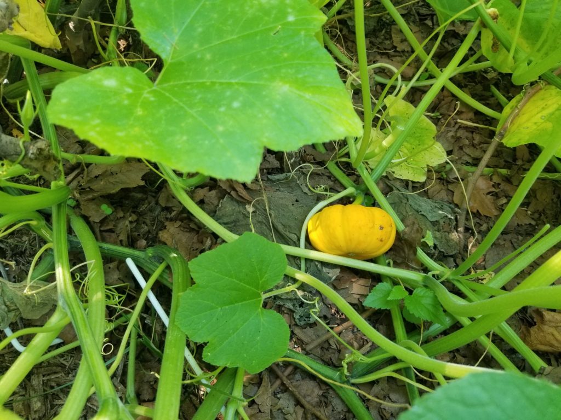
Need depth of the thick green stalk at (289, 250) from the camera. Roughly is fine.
0.67 m
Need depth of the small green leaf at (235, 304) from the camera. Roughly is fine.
0.59 m
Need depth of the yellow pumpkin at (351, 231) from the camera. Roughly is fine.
0.67 m
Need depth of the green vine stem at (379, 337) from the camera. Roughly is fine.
0.59 m
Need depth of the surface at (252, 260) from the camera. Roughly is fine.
0.59 m
